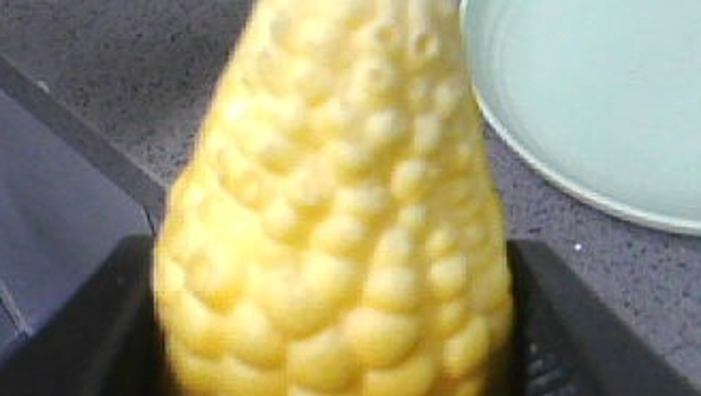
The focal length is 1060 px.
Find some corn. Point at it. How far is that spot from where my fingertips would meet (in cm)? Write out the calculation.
Where the fingertips would meet: pixel (341, 312), depth ≈ 12.0 cm
Corn: pixel (332, 279), depth ≈ 9.1 cm
Ahead = object depth − fingertip depth = 9.1 − 12.0 = -2.9 cm
Right of the fingertips ≈ -0.1 cm
Down from the fingertips ≈ -1.0 cm
Distance = √(ahead² + right² + down²) = √((-2.9)² + (-0.1)² + (-1.0)²) = 3.1 cm
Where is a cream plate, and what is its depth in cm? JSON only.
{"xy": [697, 58], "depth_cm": 47.3}
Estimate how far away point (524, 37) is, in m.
0.488
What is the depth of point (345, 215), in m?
0.091
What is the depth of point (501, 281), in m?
0.101
